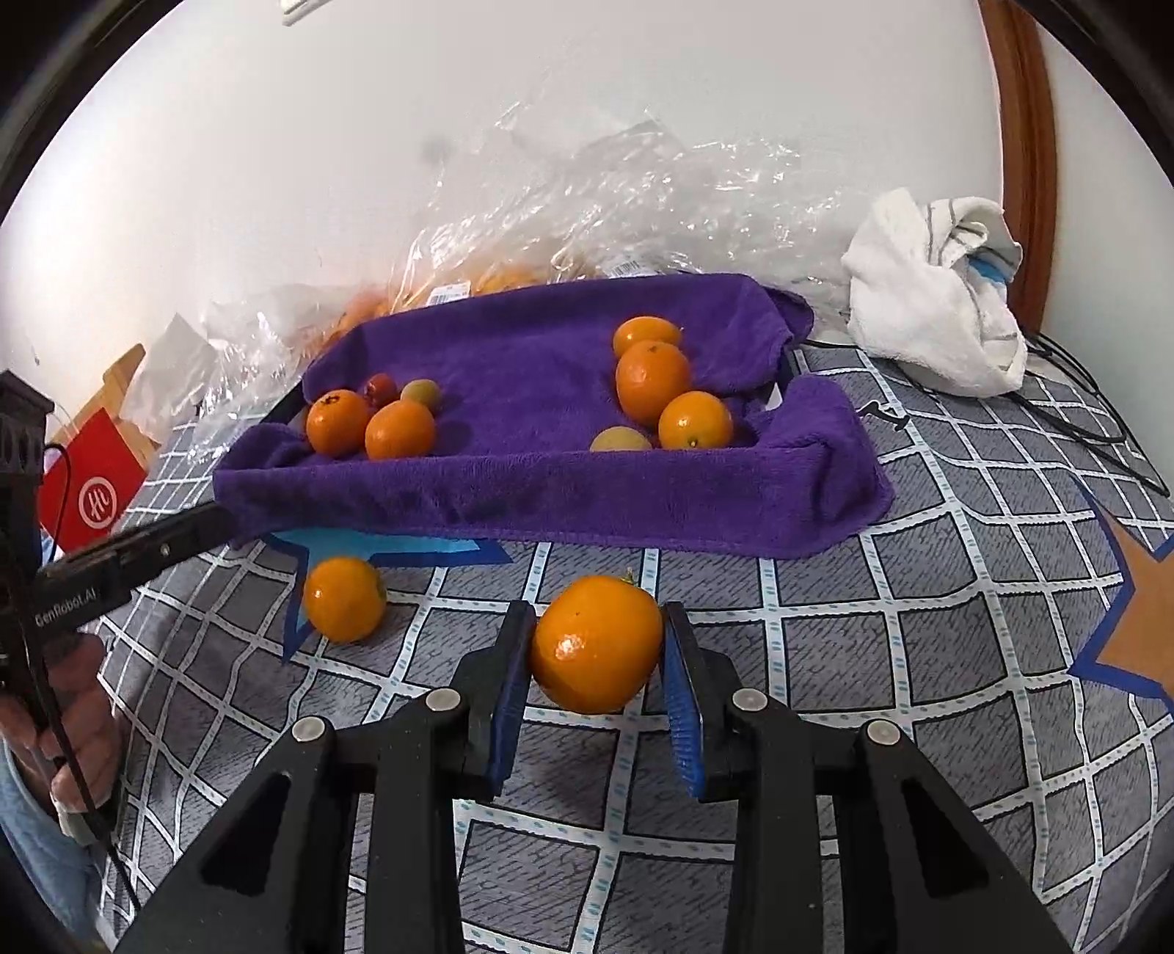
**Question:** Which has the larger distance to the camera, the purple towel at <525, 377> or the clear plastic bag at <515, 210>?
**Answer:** clear plastic bag

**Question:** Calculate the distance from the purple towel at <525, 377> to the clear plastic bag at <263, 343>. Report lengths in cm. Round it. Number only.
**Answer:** 32

